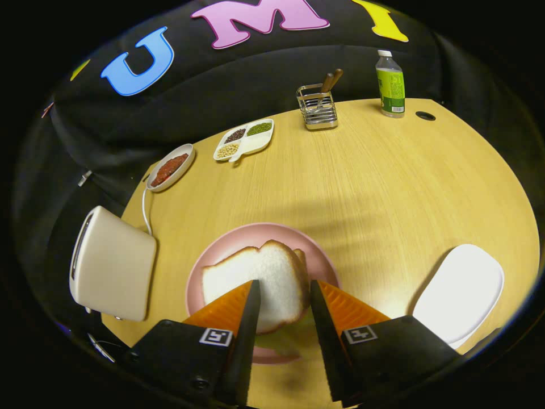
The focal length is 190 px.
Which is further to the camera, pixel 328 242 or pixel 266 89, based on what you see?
pixel 266 89

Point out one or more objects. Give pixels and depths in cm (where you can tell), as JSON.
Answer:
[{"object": "pink plate", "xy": [258, 236], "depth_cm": 24.5}, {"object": "wooden table", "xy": [399, 182], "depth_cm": 23.3}, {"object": "white tray", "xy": [460, 292]}, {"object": "cord", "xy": [143, 210]}, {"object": "wire utensil holder", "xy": [317, 107]}, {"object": "white bread slice", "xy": [274, 272]}]

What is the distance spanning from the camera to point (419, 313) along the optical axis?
11.4 centimetres

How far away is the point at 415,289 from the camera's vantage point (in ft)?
0.466

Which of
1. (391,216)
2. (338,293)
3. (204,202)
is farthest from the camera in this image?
(204,202)

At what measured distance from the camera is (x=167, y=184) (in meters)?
0.459

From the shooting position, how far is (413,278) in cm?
15.2

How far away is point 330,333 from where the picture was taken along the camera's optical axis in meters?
0.071

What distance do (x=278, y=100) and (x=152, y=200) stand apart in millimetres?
524

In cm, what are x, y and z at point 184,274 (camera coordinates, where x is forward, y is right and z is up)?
(27.1, -15.2, -13.4)

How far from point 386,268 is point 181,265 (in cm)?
31.7

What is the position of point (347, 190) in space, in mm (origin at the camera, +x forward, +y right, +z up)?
(260, 111, 25)

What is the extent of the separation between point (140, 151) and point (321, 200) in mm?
845

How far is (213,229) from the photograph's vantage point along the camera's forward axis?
12.19 inches

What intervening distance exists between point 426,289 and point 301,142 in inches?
14.52

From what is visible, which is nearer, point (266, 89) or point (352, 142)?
point (352, 142)

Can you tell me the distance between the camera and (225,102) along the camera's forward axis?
1.692 ft

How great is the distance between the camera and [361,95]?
1.508 ft
